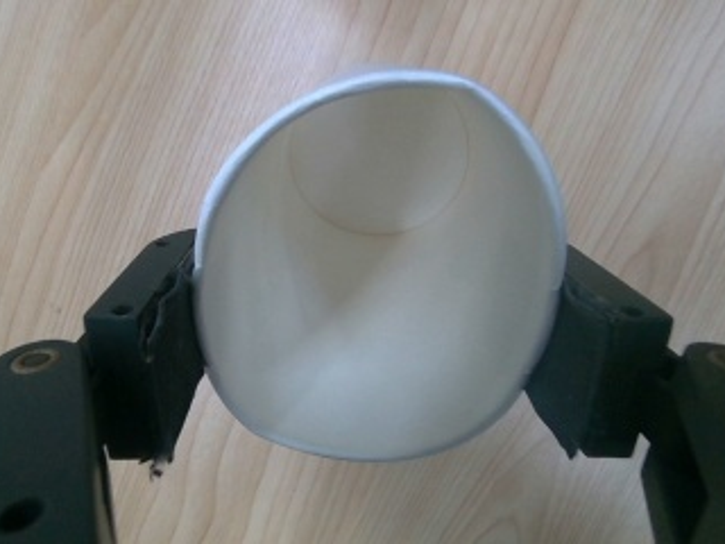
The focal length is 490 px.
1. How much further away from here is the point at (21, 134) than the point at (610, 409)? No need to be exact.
~5 inches.
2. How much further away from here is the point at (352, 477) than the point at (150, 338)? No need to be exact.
~5 inches.
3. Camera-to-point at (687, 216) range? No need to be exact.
~7 inches.
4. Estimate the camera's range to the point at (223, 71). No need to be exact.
~7 inches.
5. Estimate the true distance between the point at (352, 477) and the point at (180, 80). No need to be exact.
~7 inches.
